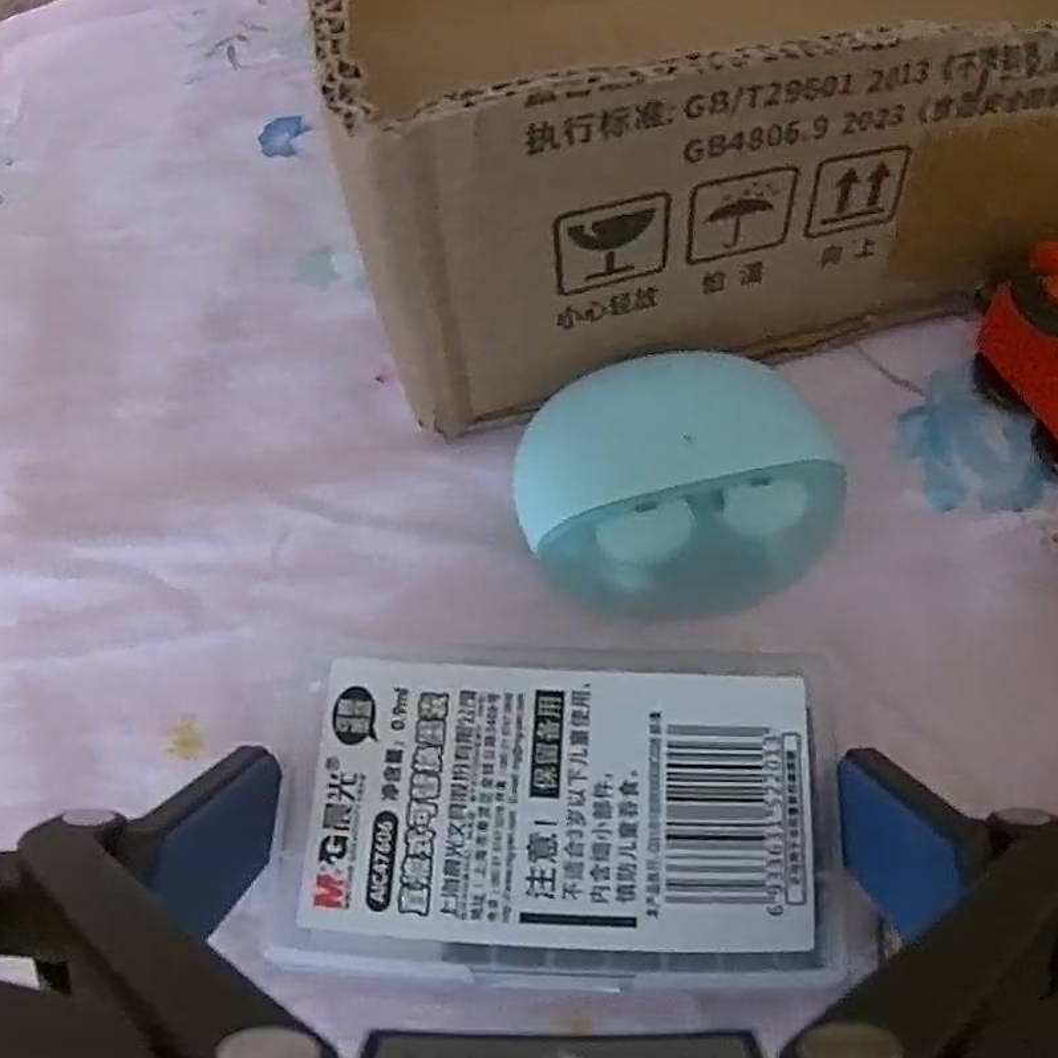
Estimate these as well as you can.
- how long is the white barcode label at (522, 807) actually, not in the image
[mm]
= 76
